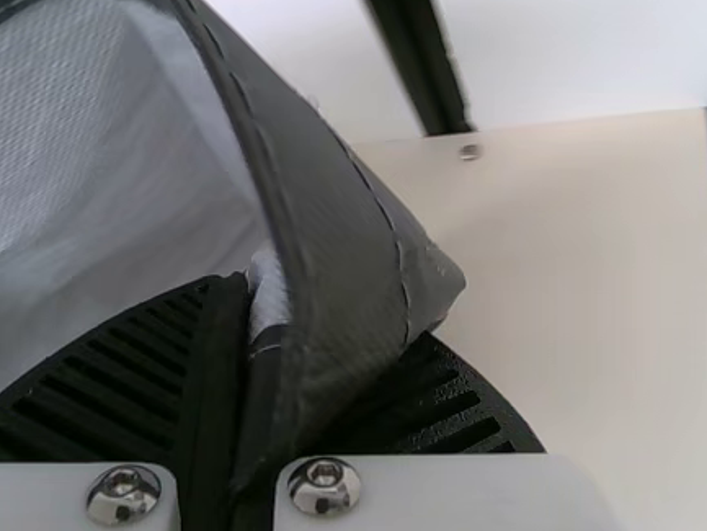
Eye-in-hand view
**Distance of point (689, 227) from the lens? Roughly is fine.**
It's roughly 17 inches from the lens.

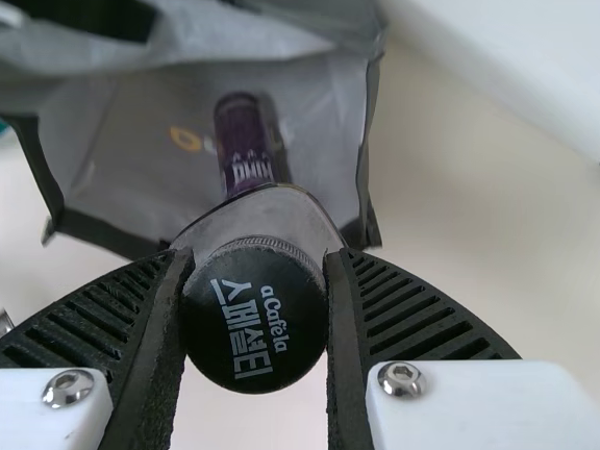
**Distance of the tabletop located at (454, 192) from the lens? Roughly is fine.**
It's roughly 17 inches from the lens.

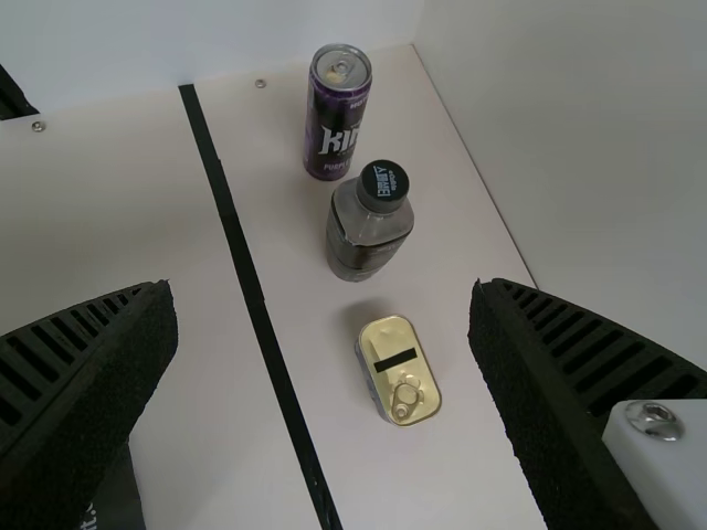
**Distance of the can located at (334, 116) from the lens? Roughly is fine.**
It's roughly 16 inches from the lens.

